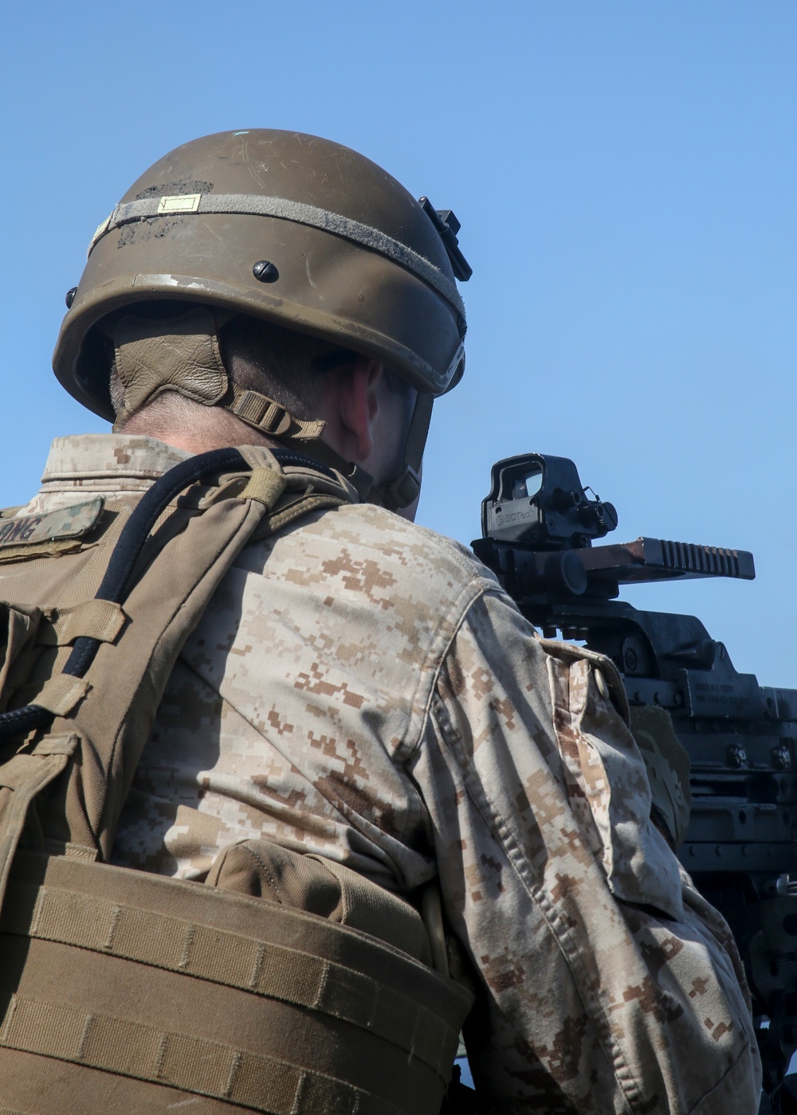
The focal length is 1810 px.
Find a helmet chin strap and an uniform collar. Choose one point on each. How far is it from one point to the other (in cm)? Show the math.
Helmet chin strap: pixel (212, 385), depth ~ 125.1 cm
Uniform collar: pixel (107, 462), depth ~ 116.3 cm
Gap in the image plane ~ 8.2 cm
Depth gap = 125.1 - 116.3 = 8.8 cm
Total distance = sqrt(gap in the image plane**2 + depth gap**2) = sqrt(8.2**2 + 8.8**2) = 12.0 cm
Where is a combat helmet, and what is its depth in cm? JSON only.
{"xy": [280, 267], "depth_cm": 132.1}
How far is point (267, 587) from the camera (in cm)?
106.6
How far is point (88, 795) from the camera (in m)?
0.96
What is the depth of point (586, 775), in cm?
108.3
